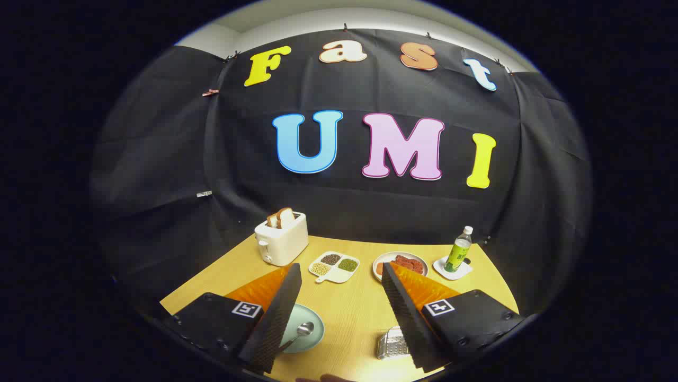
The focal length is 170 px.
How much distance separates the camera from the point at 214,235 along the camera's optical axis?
858 millimetres

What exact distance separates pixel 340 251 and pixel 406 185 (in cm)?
43.8

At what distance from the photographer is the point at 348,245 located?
30.20 inches

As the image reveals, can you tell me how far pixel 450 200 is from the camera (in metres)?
0.72

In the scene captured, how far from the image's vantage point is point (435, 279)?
48.4 cm

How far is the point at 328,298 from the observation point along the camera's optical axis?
1.459ft

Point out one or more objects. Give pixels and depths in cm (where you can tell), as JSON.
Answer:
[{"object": "white toaster", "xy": [282, 239], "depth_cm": 55.8}, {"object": "green bottle", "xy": [459, 250], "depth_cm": 46.9}, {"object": "pale green plate", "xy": [317, 328]}, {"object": "silver wire cutlery holder", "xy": [391, 344]}, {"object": "wooden table", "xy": [349, 313], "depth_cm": 38.1}]

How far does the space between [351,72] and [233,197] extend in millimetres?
992

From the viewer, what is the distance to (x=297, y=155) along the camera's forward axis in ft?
2.46

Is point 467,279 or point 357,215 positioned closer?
point 467,279

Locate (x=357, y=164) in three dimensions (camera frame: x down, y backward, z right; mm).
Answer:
(-167, -731, 59)

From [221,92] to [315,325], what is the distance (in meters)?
1.38

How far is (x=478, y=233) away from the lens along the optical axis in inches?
29.72

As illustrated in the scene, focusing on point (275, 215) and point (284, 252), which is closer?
point (284, 252)

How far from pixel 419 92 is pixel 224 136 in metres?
1.05

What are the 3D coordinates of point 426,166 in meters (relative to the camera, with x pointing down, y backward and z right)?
(-0.157, -0.689, 0.364)

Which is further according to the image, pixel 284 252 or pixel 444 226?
pixel 444 226

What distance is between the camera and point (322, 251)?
28.34 inches
